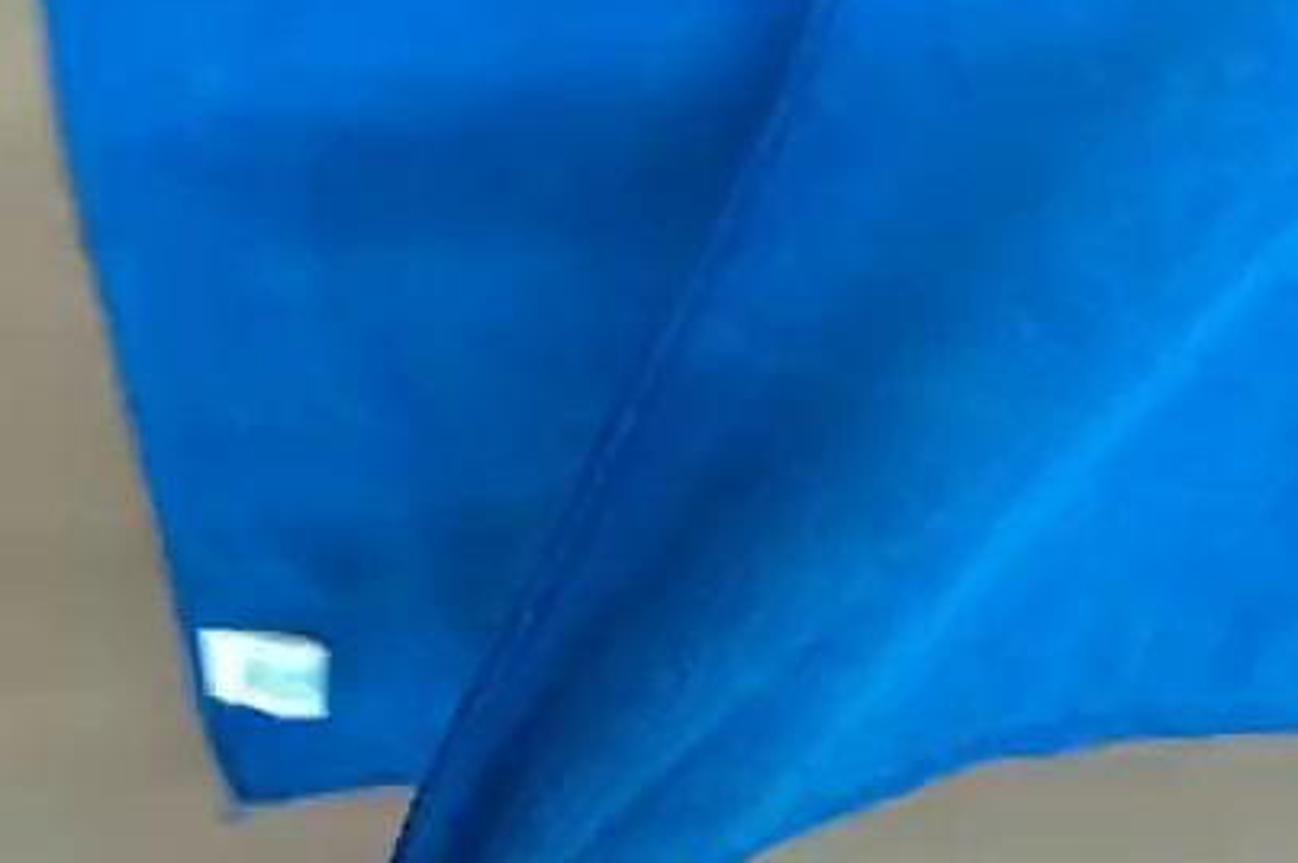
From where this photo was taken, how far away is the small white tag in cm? 34.8 centimetres
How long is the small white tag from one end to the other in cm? 3.5 centimetres
